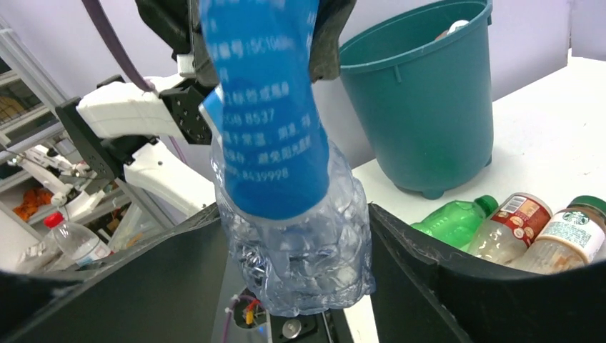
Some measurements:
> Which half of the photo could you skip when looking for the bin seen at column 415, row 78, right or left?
left
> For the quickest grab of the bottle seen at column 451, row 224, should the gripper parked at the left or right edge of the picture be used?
right
